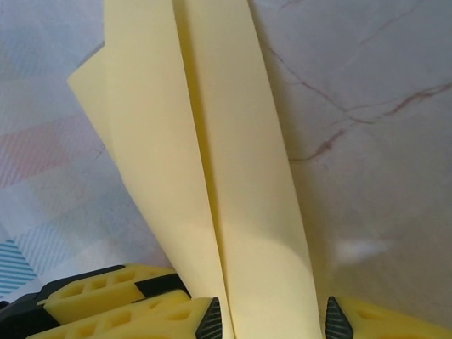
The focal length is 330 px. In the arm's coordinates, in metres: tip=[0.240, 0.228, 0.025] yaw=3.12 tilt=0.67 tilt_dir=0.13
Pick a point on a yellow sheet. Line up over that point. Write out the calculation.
Yellow sheet: at (142, 119)
Going straight down, the gripper lands at: (305, 279)
Offset right in the picture ≈ -0.071 m
Offset up in the picture ≈ 0.037 m
Picture right, in the arm's axes = (cos(yaw), sin(yaw)) = (cos(3.12), sin(3.12)) = (-1.000, 0.022)
Picture up, in the arm's axes = (-sin(yaw), cos(yaw)) = (-0.022, -1.000)
Move = offset right * picture right + offset up * picture up = -0.071 * (-1.000, 0.022) + 0.037 * (-0.022, -1.000) = (0.070, -0.039) m
New position = tip + move = (0.240, 0.228) + (0.070, -0.039) = (0.310, 0.189) m
Length of the move = sqrt(0.070^2 + (-0.039)^2) = 0.080 m
Lined up already (within 0.02 m)? 0.080 >= 0.02, so no
